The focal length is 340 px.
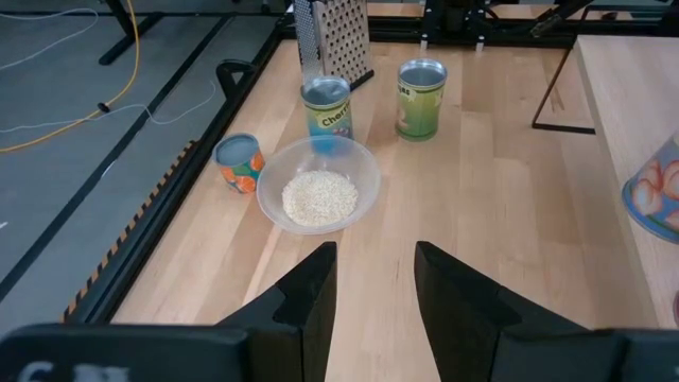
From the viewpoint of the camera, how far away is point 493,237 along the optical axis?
0.418 meters

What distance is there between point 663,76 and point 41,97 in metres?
3.138

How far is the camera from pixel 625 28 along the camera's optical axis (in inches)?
25.15

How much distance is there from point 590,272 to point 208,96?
2.216 metres

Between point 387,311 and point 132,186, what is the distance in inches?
69.29

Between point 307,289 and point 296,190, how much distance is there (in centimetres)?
40.6

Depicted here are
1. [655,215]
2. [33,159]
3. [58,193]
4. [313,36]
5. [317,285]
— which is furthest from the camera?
[33,159]

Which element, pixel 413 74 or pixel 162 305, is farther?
pixel 413 74

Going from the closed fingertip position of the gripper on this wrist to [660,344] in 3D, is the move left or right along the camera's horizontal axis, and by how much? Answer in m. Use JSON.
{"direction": "right", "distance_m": 0.022}

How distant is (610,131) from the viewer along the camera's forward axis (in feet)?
1.018

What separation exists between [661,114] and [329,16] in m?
0.415

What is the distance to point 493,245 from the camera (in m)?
0.411

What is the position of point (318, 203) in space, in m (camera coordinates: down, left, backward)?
(0.011, 0.032, -0.458)

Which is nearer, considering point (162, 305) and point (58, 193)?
point (162, 305)

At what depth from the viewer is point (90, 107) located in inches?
86.11

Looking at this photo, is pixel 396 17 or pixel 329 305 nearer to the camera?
pixel 329 305

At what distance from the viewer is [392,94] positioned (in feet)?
1.981

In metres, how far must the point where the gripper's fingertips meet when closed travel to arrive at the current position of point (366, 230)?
0.332

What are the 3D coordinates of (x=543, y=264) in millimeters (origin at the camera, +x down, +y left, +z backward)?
(80, -230, -390)

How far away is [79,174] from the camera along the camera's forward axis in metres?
1.815

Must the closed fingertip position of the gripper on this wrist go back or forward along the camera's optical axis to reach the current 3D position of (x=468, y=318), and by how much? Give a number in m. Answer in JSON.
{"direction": "back", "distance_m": 0.041}

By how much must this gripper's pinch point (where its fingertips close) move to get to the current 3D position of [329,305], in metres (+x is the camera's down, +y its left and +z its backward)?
(0.009, 0.014, 0.022)

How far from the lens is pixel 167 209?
0.469 metres

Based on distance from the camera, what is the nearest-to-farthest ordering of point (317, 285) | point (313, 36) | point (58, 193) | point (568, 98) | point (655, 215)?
point (317, 285) → point (655, 215) → point (313, 36) → point (568, 98) → point (58, 193)

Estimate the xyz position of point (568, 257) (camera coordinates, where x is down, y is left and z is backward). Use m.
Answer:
(0.072, -0.260, -0.393)

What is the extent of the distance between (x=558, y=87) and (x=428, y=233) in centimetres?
37.6

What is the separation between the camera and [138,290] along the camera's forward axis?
0.415 m
